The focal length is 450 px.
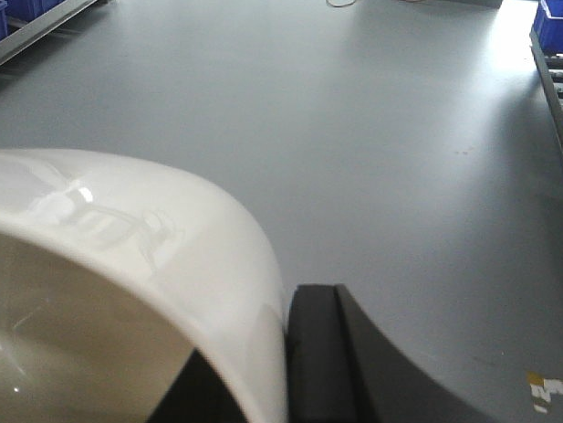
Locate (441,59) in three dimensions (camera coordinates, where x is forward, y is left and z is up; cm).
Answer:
(233.4, -82.6, 78.5)

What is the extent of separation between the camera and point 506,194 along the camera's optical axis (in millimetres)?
1640

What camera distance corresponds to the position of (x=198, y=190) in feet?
0.37

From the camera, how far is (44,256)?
0.15 m

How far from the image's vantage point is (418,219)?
1.53m

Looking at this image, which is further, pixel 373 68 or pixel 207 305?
pixel 373 68

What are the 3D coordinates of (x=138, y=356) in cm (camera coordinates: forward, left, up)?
(15.5, 4.8, -4.9)

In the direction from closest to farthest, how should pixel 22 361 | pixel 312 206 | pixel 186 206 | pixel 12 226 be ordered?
pixel 12 226 < pixel 186 206 < pixel 22 361 < pixel 312 206

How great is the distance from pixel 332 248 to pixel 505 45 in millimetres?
1813

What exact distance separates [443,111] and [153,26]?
5.352ft

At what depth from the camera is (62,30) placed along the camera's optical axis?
2435 mm

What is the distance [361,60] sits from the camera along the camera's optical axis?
2300 mm

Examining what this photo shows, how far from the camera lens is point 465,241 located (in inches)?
58.15

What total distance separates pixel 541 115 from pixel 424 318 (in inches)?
49.91

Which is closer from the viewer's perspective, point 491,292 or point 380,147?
point 491,292

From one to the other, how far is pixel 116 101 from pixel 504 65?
1906 millimetres

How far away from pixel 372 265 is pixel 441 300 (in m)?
0.21

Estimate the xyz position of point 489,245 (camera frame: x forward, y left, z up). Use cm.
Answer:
(146.8, -66.7, -10.8)

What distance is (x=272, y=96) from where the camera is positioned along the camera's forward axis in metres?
2.04

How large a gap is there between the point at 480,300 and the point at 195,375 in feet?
4.56

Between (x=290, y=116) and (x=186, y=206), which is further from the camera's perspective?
(x=290, y=116)

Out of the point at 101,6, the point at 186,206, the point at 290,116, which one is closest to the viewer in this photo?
the point at 186,206

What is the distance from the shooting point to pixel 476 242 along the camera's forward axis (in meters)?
1.48
